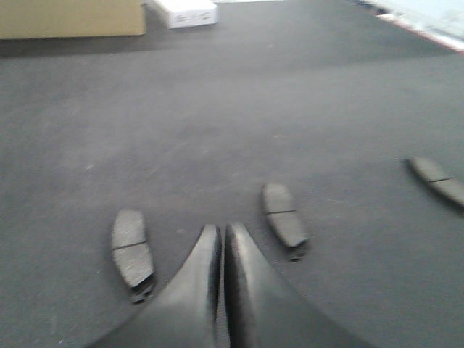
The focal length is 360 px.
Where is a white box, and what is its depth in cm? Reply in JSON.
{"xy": [177, 14], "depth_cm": 98.4}
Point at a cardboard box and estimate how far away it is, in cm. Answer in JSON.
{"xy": [25, 18], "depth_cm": 84.7}
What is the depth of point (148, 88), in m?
0.680
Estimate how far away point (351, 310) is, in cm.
32.6
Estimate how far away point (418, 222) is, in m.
0.416
